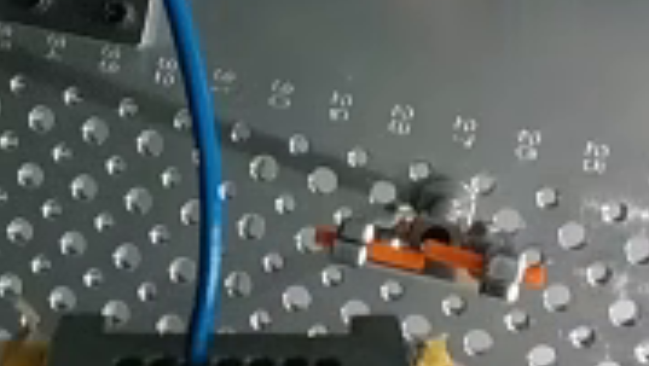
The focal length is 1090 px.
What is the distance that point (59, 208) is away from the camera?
37.3 cm

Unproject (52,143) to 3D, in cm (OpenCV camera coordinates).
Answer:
(-9.3, -1.4, 36.9)

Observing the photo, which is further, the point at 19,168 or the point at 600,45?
the point at 19,168

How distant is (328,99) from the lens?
0.358 meters

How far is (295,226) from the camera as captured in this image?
1.183 feet

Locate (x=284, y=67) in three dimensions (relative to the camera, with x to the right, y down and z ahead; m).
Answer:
(-0.013, -0.038, 0.359)

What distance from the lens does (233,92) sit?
36.2 centimetres

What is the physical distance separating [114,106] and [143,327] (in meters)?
0.076

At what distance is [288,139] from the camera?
14.18 inches

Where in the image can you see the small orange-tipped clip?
(426,251)

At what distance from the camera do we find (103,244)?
1.209 ft

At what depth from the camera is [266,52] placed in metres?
0.360

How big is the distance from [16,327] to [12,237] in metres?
0.032

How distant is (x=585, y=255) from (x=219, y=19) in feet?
0.457

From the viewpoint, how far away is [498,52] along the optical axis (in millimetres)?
351

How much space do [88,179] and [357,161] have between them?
92mm
